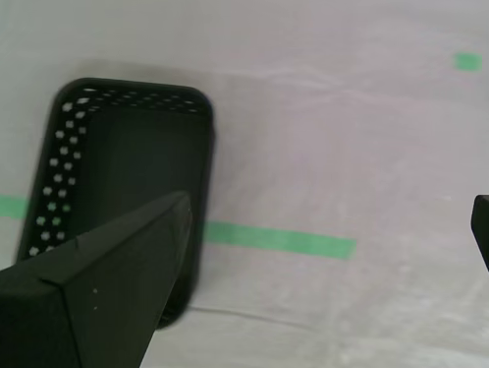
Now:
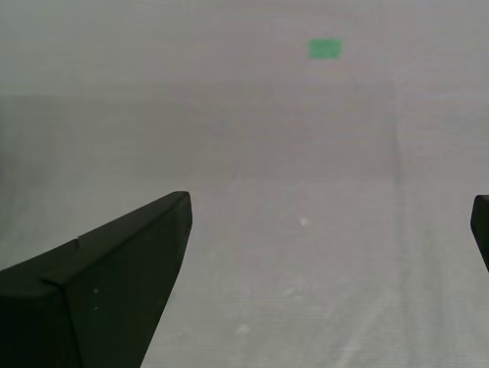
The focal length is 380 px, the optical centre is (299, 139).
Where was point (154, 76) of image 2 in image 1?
[333, 69]
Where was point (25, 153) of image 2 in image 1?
[236, 122]
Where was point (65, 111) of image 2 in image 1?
[264, 91]
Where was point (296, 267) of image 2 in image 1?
[438, 228]
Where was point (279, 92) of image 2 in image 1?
[429, 94]
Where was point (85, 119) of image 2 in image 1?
[281, 100]
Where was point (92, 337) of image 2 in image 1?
on the gripper
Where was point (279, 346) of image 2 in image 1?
[426, 279]
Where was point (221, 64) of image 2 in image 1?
[385, 65]
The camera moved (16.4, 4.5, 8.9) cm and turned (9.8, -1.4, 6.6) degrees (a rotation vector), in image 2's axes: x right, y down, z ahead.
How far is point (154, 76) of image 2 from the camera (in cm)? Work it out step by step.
Same point in image 1: (333, 69)
Lens distortion: small
With the camera's turn undone = (333, 69) rotated by (-9.8, 1.4, -6.6) degrees = (337, 131)
Shift in x = 337 - 154 = 183 px
Pixels from centre = 337 - 299 = 38 px
Depth = (focal length × move right - pixels from centre × move ahead) / shift = (380 × 16.4 - 38 × 8.9) / 183 = (6232 - 338.2) / 183 = 5893.8 / 183 = 32.2 cm
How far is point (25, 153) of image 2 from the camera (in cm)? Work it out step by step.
Same point in image 1: (236, 122)
Lens distortion: small
With the camera's turn undone = (236, 122) rotated by (-9.8, 1.4, -6.6) degrees = (247, 194)
Shift in x = 247 - 25 = 222 px
Pixels from centre = 247 - 299 = -52 px
Depth = (focal length × move right - pixels from centre × move ahead) / shift = (380 × 16.4 - (-52) × 8.9) / 222 = (6232 - (-462.8)) / 222 = 6694.8 / 222 = 30.2 cm
